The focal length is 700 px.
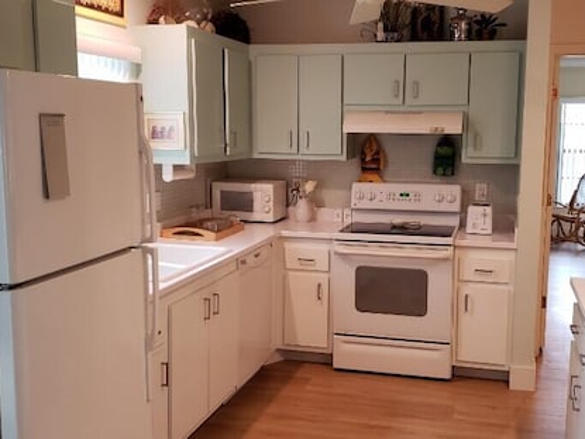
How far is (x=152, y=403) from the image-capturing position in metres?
2.84

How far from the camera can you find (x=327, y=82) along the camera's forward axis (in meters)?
4.41

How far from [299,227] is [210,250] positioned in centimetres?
94

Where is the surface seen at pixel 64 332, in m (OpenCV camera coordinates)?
(-0.62, 0.31, 1.95)

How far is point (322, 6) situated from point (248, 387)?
101 inches

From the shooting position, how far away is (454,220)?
449 cm

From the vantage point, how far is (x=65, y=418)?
198cm

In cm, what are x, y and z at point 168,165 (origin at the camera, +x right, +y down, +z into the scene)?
(-69, -30, 396)

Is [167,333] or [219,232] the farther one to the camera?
[219,232]

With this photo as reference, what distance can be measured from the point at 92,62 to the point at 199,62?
652mm

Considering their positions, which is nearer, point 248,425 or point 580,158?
point 248,425

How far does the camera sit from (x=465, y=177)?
457 cm

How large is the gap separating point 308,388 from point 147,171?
2.17 meters

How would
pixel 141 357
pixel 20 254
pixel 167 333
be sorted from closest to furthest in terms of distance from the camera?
pixel 20 254, pixel 141 357, pixel 167 333

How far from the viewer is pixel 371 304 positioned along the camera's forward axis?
13.8 feet

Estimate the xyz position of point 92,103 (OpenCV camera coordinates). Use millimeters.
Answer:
(-575, -333, 2042)

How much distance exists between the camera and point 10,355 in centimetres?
179

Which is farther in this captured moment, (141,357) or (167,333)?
(167,333)

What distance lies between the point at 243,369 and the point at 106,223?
75.9 inches

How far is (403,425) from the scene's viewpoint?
359 centimetres

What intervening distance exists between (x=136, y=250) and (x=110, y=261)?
16 centimetres

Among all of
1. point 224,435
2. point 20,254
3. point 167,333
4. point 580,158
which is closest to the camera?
point 20,254

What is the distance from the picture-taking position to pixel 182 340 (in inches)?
122
